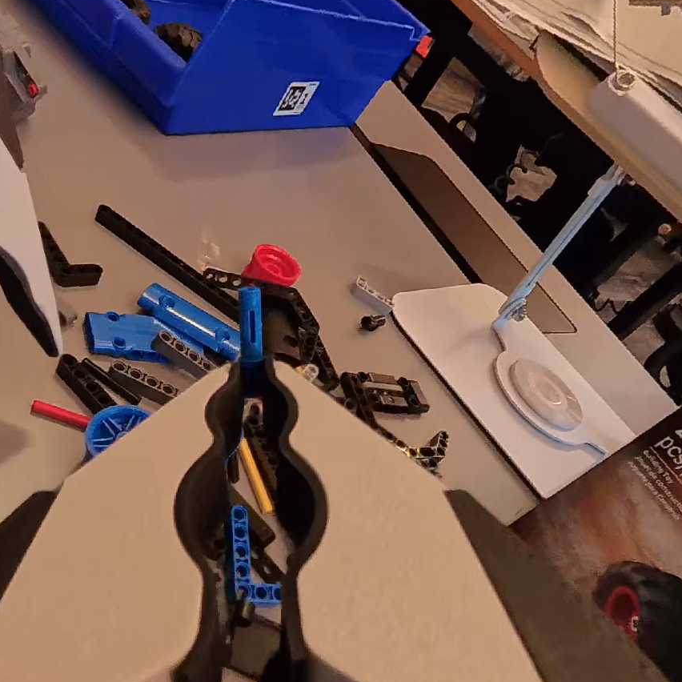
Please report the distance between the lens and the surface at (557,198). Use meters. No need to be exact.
2.36 meters
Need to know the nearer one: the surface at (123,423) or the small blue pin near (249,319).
The small blue pin near (249,319)
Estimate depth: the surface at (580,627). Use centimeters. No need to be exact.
7 centimeters
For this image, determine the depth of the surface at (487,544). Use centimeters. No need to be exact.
9 centimeters
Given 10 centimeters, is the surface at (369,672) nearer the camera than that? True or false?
True
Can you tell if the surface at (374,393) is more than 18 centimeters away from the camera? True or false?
True
